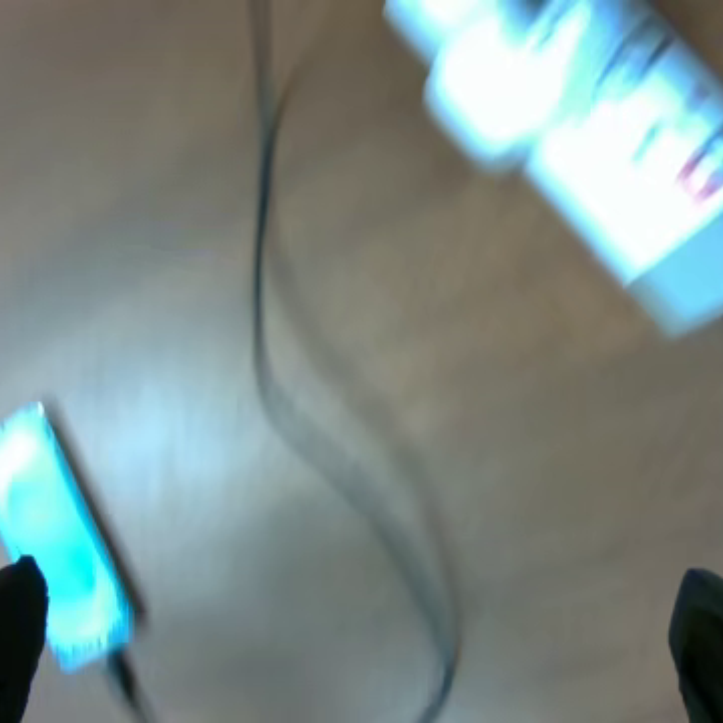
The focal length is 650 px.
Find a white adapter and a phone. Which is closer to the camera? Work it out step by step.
White adapter: at (577, 99), depth ≈ 26.9 cm
Phone: at (25, 474), depth ≈ 40.1 cm
Compare the depths: 26.9 < 40.1
Answer: white adapter
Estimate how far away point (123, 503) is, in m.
0.39
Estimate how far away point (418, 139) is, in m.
0.32
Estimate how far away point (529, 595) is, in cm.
31.1
